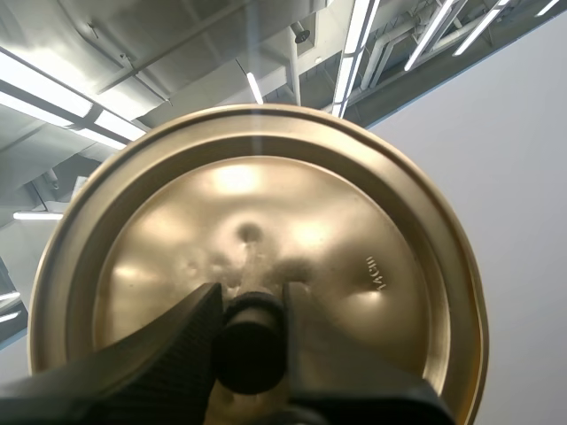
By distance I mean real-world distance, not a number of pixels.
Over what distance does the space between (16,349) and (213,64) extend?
2.428m

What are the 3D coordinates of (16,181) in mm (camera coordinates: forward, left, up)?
(2786, 2235, 243)

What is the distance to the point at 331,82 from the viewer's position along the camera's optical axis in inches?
149.36

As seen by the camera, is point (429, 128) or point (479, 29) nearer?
point (429, 128)

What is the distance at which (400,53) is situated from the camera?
3.735m

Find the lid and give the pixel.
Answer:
[354, 222]

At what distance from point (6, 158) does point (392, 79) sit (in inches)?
146.42

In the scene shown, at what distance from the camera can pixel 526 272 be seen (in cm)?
42.6

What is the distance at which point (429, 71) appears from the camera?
3.824m

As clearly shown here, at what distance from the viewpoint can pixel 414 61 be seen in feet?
11.440

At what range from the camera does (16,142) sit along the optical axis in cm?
241.3

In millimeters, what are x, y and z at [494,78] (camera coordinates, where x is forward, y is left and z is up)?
(467, -281, 183)

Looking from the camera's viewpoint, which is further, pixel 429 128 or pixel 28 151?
pixel 28 151

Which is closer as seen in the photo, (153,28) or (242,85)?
(153,28)

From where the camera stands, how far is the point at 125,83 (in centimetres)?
236.6

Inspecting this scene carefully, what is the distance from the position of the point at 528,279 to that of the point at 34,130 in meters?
2.931

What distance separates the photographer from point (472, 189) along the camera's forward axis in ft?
1.491

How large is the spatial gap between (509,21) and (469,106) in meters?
4.074
